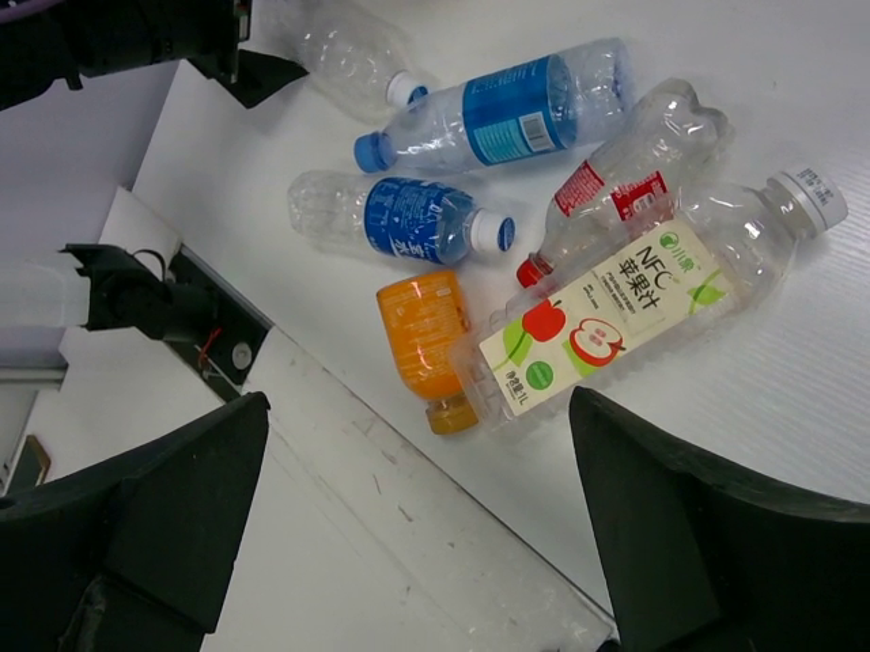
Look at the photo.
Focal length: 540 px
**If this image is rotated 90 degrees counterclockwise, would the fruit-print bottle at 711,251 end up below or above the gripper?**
above

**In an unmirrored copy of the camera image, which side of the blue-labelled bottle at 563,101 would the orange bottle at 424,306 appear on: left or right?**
left

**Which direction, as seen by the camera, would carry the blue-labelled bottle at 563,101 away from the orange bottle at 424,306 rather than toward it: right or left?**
right

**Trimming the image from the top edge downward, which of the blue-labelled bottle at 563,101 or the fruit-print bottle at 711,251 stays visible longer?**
the fruit-print bottle

